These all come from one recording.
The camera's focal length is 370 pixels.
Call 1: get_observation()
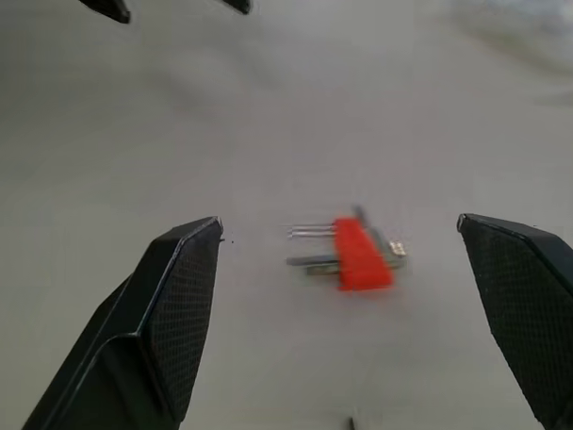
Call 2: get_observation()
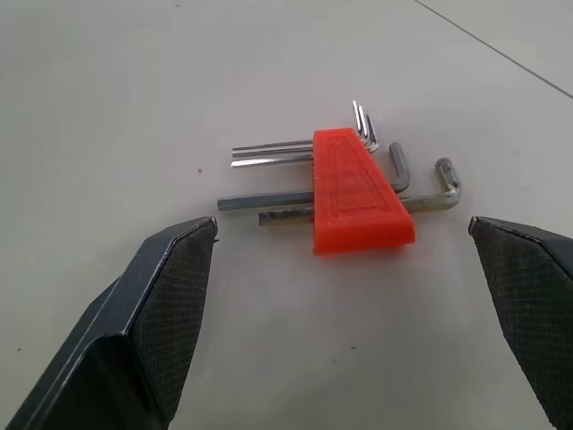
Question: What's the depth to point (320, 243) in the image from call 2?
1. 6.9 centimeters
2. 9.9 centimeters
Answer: 2. 9.9 centimeters

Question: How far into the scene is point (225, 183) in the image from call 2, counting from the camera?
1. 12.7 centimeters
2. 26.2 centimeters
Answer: 1. 12.7 centimeters

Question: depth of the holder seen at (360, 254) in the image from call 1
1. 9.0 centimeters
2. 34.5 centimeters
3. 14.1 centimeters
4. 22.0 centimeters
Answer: 4. 22.0 centimeters

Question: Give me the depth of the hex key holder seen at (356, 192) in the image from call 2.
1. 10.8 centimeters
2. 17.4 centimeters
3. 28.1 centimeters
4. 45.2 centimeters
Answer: 1. 10.8 centimeters

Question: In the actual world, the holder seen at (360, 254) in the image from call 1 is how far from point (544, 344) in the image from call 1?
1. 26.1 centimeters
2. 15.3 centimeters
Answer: 2. 15.3 centimeters

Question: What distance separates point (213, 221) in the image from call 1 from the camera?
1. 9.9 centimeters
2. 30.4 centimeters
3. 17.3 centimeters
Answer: 1. 9.9 centimeters

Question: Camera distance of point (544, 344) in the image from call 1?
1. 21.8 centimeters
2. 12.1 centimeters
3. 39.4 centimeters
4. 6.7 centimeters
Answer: 4. 6.7 centimeters

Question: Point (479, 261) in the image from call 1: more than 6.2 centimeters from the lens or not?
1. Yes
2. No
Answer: 1. Yes

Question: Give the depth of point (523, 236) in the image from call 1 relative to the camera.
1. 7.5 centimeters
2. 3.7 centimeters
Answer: 1. 7.5 centimeters

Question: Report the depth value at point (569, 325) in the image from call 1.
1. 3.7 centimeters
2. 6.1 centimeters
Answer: 2. 6.1 centimeters

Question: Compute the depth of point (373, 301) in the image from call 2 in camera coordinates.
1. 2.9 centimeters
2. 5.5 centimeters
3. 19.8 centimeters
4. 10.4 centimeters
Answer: 4. 10.4 centimeters

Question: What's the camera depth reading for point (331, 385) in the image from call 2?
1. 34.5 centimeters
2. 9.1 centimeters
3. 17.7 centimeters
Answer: 2. 9.1 centimeters

